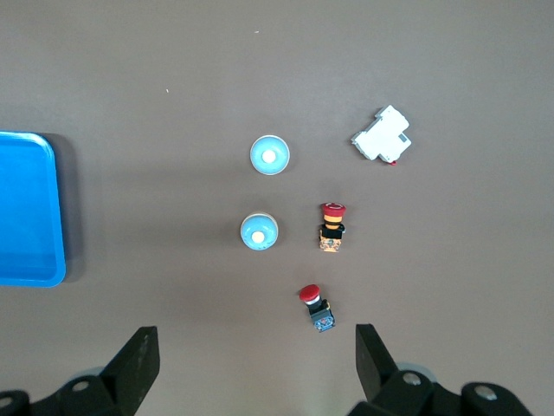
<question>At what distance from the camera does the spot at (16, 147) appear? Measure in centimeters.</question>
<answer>55.0</answer>
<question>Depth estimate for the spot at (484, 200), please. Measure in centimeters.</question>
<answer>55.7</answer>
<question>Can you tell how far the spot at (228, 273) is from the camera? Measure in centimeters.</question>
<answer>59.6</answer>
